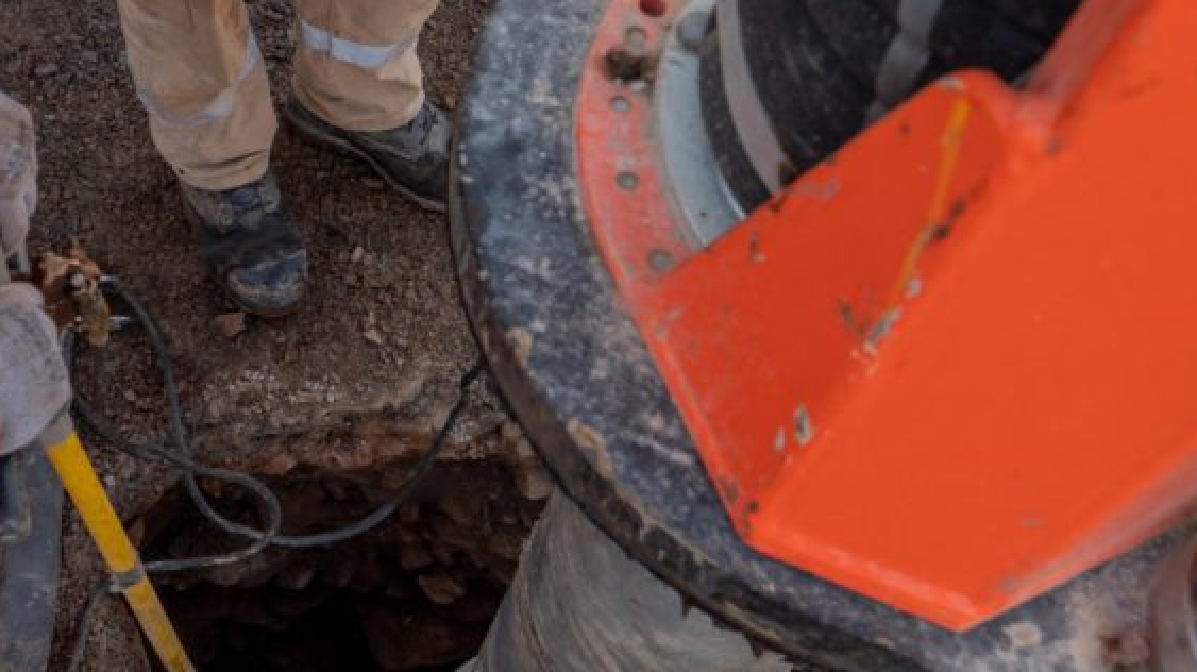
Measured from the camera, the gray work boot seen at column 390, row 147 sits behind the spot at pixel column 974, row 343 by 1.43m.
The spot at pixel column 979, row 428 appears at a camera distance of 1.11m.
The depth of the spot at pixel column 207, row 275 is 2.44m.
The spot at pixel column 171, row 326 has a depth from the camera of 2.41m.
